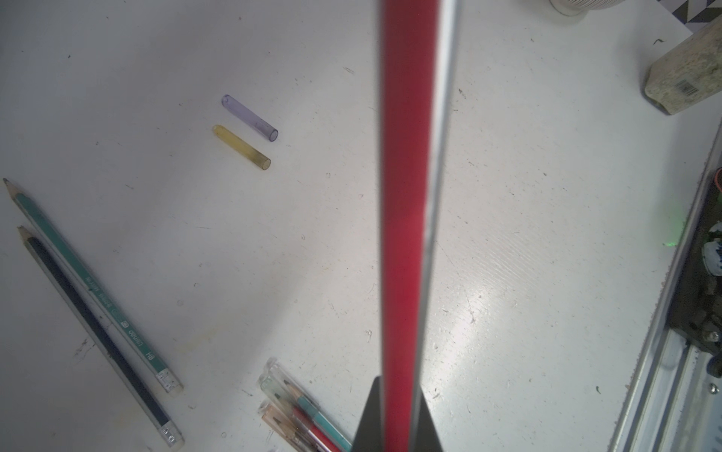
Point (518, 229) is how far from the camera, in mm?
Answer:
roughly 245 mm
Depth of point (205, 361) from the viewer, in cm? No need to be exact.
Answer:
roughly 19 cm
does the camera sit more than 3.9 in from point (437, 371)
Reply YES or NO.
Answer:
YES
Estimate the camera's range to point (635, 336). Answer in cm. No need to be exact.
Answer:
roughly 25 cm
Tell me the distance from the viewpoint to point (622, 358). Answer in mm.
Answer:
roughly 247 mm
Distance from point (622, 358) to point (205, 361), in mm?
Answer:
roughly 373 mm
